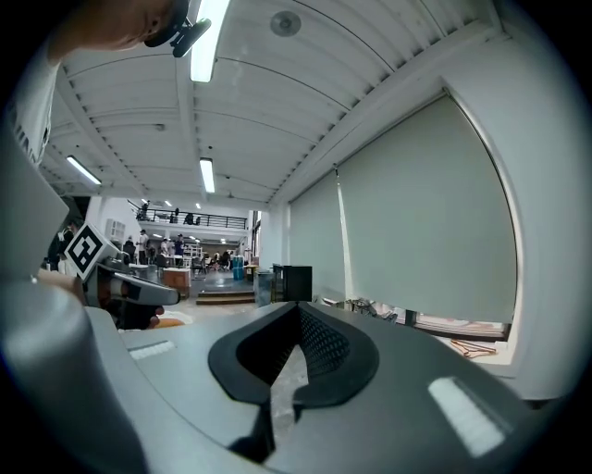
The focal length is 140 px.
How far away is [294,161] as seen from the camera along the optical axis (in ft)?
8.17

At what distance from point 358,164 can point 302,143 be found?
98.4cm

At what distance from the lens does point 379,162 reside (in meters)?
1.40

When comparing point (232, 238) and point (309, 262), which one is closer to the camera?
point (309, 262)

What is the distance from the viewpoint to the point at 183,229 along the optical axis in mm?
4429

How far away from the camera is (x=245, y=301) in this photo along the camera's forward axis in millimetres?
3206

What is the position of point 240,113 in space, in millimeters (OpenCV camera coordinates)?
(-741, -1539, 1389)

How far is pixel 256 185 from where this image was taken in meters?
3.34

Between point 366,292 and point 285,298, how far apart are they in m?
0.98

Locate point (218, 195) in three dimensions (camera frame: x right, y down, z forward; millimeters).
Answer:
(-2333, -1078, 3676)

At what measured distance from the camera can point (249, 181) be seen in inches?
123.52

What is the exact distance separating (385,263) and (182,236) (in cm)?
615.5

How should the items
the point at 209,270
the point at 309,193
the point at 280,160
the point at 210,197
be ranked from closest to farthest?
the point at 280,160 < the point at 309,193 < the point at 210,197 < the point at 209,270

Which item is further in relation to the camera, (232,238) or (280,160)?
(232,238)

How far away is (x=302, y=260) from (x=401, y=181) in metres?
2.23

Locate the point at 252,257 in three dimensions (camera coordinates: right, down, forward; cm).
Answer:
(-169.3, 94.5, 499.3)

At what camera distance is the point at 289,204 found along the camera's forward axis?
3.59 metres

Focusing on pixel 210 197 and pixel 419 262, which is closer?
pixel 419 262

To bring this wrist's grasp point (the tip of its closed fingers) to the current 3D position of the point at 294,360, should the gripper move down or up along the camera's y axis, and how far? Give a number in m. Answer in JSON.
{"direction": "down", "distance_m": 1.374}

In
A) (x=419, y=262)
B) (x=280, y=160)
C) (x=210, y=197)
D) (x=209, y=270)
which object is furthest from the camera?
(x=209, y=270)

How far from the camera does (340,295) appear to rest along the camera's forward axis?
1.85 meters

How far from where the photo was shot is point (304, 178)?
102.40 inches

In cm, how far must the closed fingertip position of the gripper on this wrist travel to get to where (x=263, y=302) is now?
322.1

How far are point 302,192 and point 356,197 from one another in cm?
152.2

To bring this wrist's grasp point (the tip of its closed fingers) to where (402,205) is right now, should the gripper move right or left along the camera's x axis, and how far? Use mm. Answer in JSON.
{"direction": "right", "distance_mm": 1046}

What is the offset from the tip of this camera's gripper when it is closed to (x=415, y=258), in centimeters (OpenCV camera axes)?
(108.1, 18.7, 92.9)

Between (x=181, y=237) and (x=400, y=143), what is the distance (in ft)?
21.21
